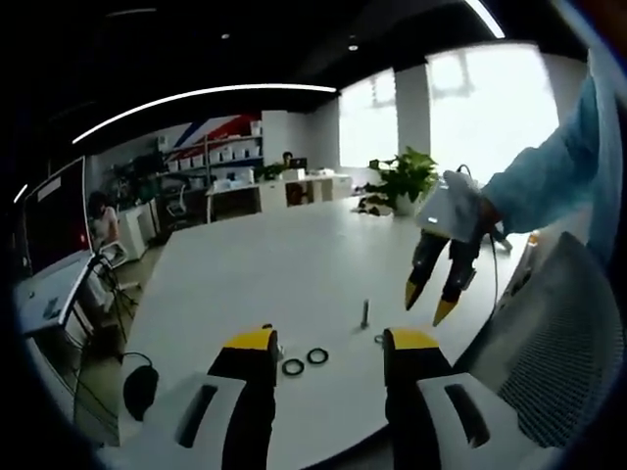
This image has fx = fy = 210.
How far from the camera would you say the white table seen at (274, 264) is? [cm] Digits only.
59.4
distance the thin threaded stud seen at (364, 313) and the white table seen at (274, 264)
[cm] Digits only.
33.6
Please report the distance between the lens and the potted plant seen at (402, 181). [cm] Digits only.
95.6
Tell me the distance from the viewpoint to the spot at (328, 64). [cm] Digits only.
292.2
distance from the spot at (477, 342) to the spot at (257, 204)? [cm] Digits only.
328.9
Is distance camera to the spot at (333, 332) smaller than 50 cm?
Yep
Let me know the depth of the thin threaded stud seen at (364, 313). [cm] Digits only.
34.7
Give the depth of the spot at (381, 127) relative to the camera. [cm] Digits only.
334.7
